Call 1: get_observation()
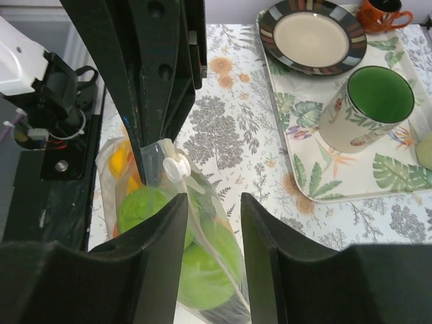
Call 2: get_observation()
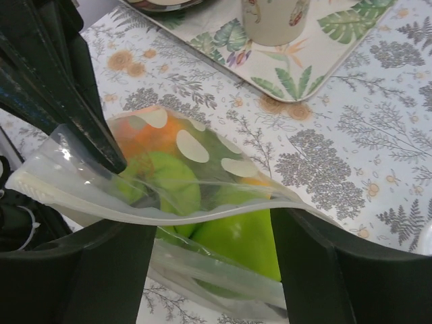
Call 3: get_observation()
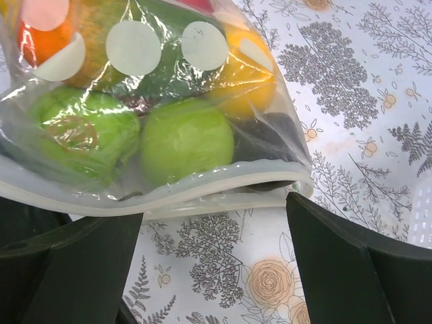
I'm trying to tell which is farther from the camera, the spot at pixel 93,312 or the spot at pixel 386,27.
The spot at pixel 386,27.
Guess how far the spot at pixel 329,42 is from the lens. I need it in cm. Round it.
Depth: 29 cm.
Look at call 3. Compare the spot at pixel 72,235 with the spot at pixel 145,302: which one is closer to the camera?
The spot at pixel 72,235 is closer to the camera.
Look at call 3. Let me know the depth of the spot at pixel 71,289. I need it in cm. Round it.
Estimated at 8 cm.
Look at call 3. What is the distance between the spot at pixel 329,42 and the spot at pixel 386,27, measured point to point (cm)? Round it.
My estimate is 7 cm.
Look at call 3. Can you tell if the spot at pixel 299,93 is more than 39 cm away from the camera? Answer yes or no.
no
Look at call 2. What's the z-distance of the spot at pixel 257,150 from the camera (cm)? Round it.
I'd say 37 cm.
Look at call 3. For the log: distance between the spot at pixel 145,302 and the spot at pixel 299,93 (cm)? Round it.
They're about 24 cm apart.
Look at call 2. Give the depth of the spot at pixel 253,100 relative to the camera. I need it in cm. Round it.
It's about 40 cm away.
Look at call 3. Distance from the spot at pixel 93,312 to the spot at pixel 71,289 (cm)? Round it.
Looks like 2 cm.
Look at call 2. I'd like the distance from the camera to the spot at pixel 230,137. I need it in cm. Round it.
It's about 38 cm away.
